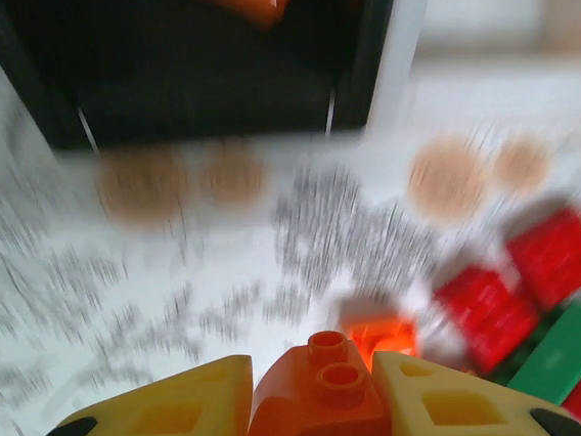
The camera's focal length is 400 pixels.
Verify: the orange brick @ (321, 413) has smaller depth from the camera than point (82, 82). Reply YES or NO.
YES.
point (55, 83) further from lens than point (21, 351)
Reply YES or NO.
NO.
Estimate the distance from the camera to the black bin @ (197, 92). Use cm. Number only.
14.7
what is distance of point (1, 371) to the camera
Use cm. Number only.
17.6
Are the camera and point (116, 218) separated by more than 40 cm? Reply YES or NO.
NO.
